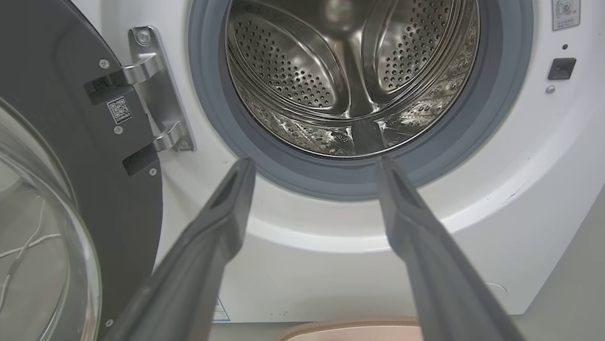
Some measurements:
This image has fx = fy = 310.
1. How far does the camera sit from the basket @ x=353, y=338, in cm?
Looking through the camera, the basket @ x=353, y=338 is about 46.4 centimeters away.
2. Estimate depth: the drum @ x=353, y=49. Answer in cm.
In this image, the depth of the drum @ x=353, y=49 is roughly 65.9 centimeters.
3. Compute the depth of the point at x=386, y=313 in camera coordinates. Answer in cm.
Judging by eye, the point at x=386, y=313 is 54.8 centimeters from the camera.
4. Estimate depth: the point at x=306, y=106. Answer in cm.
The point at x=306, y=106 has a depth from the camera of 75.6 centimeters.
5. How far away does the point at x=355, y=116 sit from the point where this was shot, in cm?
The distance between the lens and the point at x=355, y=116 is 75.4 centimeters.
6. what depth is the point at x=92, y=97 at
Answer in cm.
From the lens, the point at x=92, y=97 is about 25.2 centimeters away.
